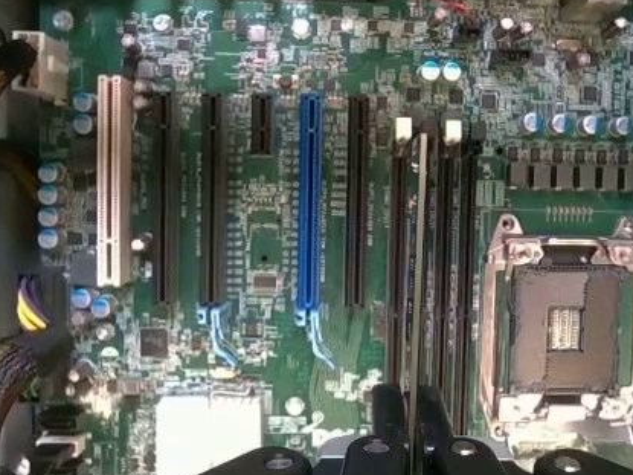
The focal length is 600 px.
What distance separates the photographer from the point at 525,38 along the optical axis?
0.831 ft

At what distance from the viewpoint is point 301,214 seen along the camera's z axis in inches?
9.94

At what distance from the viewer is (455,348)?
26.4 centimetres

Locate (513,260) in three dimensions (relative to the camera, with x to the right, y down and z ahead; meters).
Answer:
(0.087, 0.010, 0.260)

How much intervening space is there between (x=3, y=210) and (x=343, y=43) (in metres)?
0.15

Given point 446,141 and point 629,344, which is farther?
point 629,344

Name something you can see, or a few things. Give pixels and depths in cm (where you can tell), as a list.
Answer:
- processor socket [562,321]: 26.4 cm
- motherboard [253,156]: 26.1 cm
- ram [418,246]

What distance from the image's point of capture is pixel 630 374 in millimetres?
265

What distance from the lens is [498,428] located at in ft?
0.87

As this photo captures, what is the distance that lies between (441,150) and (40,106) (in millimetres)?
172

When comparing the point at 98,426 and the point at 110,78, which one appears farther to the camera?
the point at 98,426

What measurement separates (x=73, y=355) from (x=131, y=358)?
0.03 m

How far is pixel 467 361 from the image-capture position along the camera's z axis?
264 mm

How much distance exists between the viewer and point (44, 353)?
200 mm

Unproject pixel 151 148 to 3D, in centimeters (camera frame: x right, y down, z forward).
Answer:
(-7.0, -3.8, 26.1)

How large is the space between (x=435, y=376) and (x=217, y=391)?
0.10 metres

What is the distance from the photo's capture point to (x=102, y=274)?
251mm

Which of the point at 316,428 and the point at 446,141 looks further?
the point at 316,428
